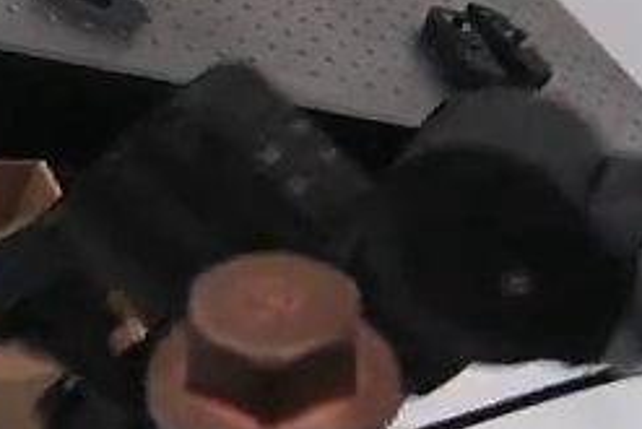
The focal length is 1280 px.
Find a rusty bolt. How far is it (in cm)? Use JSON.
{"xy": [271, 375], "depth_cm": 8.8}
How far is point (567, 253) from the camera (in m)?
0.341
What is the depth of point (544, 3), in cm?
121.1
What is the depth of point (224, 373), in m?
0.090
